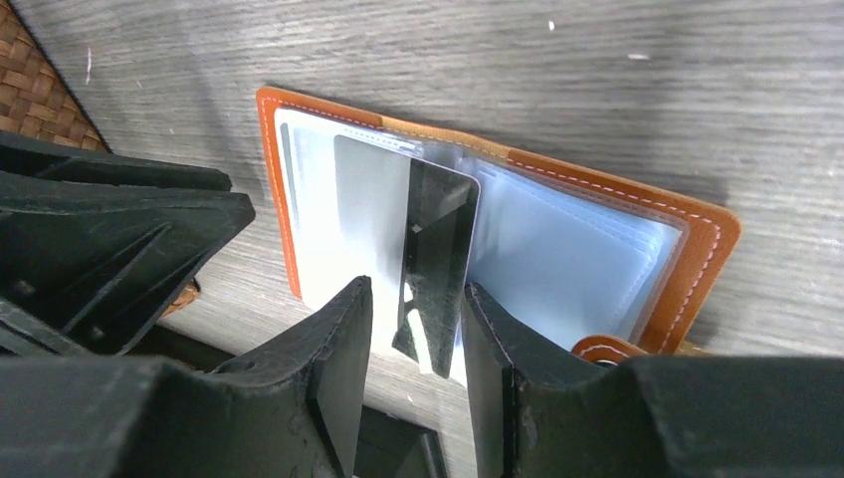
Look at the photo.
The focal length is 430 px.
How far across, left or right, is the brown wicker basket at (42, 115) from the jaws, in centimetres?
20.0cm to the left.
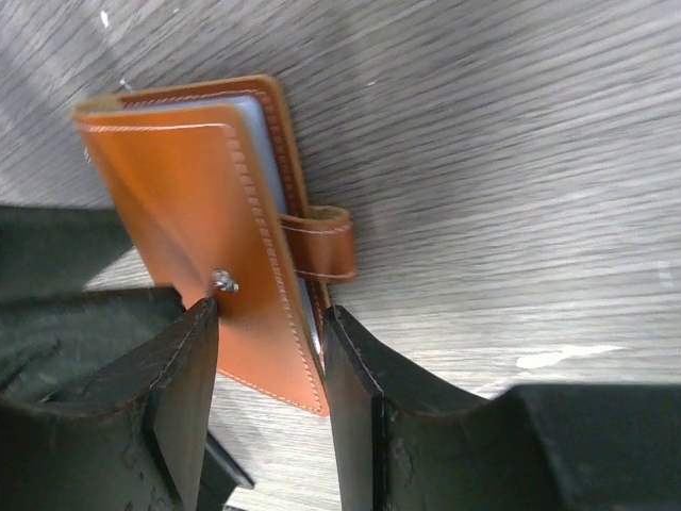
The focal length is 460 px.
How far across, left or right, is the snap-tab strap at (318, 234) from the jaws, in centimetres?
1.3cm to the right.
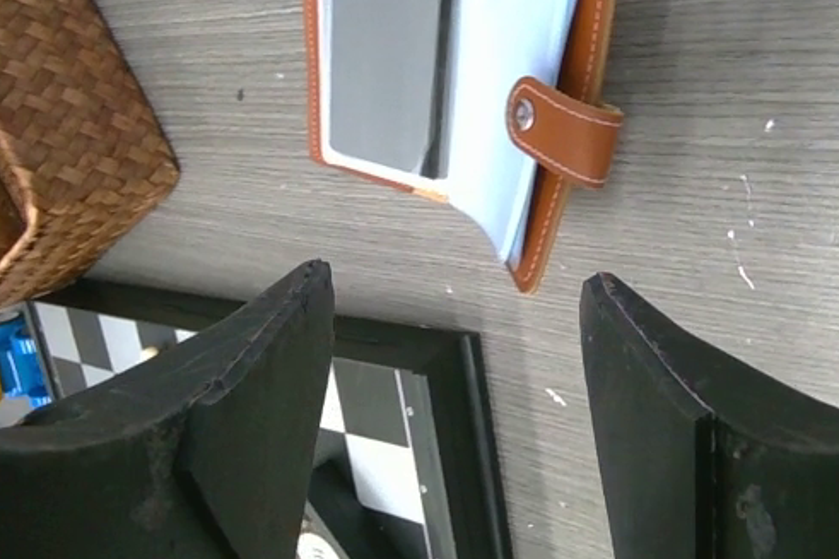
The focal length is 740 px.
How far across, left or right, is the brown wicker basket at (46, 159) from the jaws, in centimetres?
19.3cm to the left.
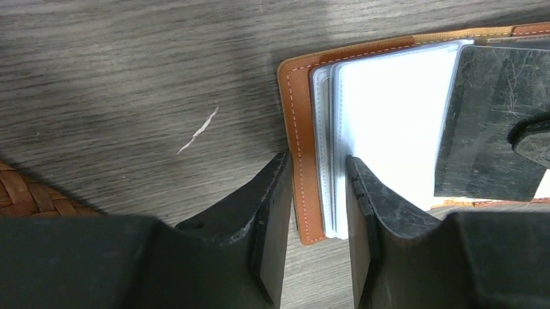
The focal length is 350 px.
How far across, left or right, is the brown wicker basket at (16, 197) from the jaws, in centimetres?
9.9cm to the left.
